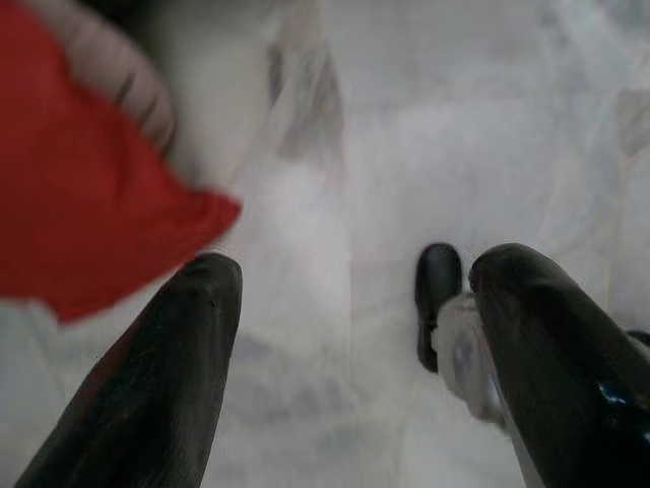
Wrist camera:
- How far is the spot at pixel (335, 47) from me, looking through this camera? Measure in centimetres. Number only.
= 65.3
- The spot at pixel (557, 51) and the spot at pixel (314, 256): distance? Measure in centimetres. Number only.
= 48.0
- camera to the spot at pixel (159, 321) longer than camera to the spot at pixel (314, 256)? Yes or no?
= No
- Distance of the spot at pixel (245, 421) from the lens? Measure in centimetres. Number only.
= 67.9
